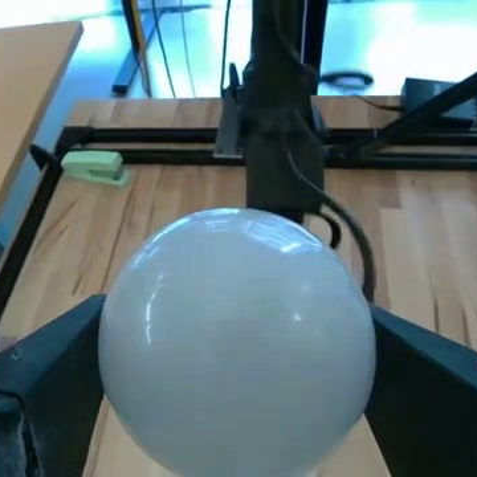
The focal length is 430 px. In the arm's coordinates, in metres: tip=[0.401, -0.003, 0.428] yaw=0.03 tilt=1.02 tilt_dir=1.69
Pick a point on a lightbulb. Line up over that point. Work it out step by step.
Lightbulb: at (239, 337)
Where the gripper would land: (216, 316)
Gap right in the image ≈ 0.005 m
Gap up in the image ≈ -0.018 m
Image right, in the arm's axes = (cos(yaw), sin(yaw)) = (cos(0.03), sin(0.03)) = (1.000, 0.030)
Image up, in the arm's axes = (-sin(yaw), cos(yaw)) = (-0.030, 1.000)
Move = gap right × image right + gap up × image up = 0.005 × (1.000, 0.030) + (-0.018) × (-0.030, 1.000) = (0.006, -0.018) m
Target = tip + move = (0.401, -0.003) + (0.006, -0.018) = (0.407, -0.021) m
Length of the move = √(0.006² + (-0.018)²) = 0.019 m
Already lined up (within 0.02 m)? 0.019 < 0.02, so yes
